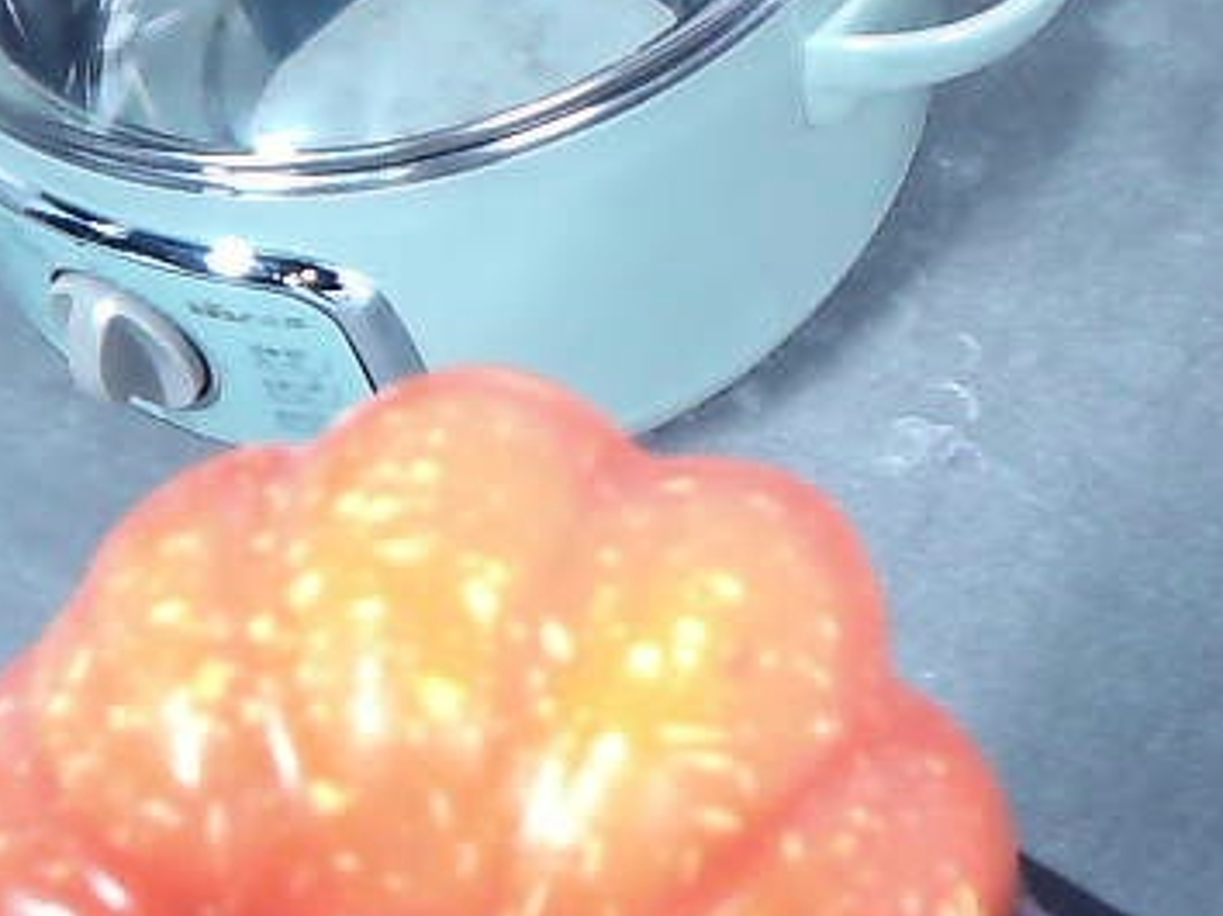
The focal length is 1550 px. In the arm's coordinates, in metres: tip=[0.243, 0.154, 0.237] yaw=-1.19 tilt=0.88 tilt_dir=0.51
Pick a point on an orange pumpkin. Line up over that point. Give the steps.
Orange pumpkin: pixel (464, 741)
Where the gripper would land: (454, 862)
Gap right in the image ≈ 0.007 m
Gap up in the image ≈ -0.008 m (as if seen from straight overhead; perspective puts the point's pixel above the landing spot)
Image right, in the arm's axes = (cos(yaw), sin(yaw)) = (cos(-1.19), sin(-1.19)) = (0.372, -0.928)
Image up, in the arm's axes = (-sin(yaw), cos(yaw)) = (0.928, 0.372)
Move = gap right × image right + gap up × image up = 0.007 × (0.372, -0.928) + (-0.008) × (0.928, 0.372) = (-0.005, -0.009) m
Goal = tip + move = (0.243, 0.154) + (-0.005, -0.009) = (0.238, 0.145) m
Length of the move = √((-0.005)² + (-0.009)²) = 0.010 m
Already lined up (within 0.02 m)? 0.010 < 0.02, so yes
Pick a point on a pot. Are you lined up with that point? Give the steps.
Pot: pixel (709, 260)
Where the gripper would land: (454, 862)
Gap right in the image ≈ 0.033 m
Gap up in the image ≈ 0.175 m
Image right, in the arm's axes = (cos(yaw), sin(yaw)) = (cos(-1.19), sin(-1.19)) = (0.372, -0.928)
Image up, in the arm's axes = (-sin(yaw), cos(yaw)) = (0.928, 0.372)
Move = gap right × image right + gap up × image up = 0.033 × (0.372, -0.928) + 0.175 × (0.928, 0.372) = (0.175, 0.034) m
Goal = tip + move = (0.243, 0.154) + (0.175, 0.034) = (0.418, 0.188) m
Length of the move = √(0.175² + 0.034²) = 0.178 m
Lined up (within 0.02 m)? 0.178 ≥ 0.02, so no
